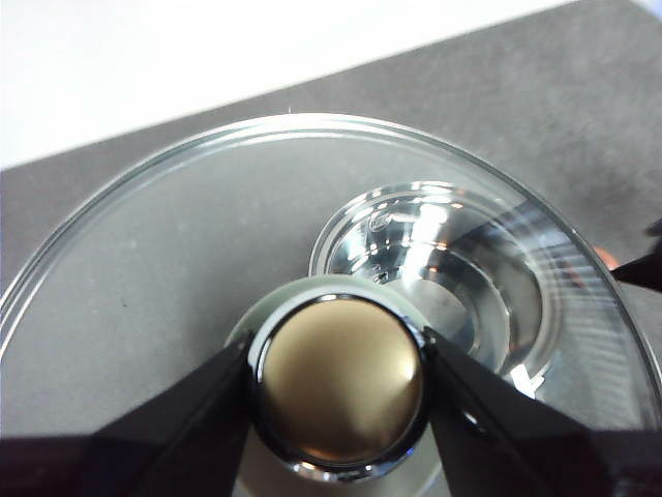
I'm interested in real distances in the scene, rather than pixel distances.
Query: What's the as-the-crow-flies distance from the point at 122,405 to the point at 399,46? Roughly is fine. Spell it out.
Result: seven hundred six millimetres
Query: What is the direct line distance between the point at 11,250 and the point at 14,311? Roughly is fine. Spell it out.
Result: five hundred fifty millimetres
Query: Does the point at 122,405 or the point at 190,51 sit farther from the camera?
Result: the point at 190,51
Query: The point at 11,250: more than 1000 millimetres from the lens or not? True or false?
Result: false
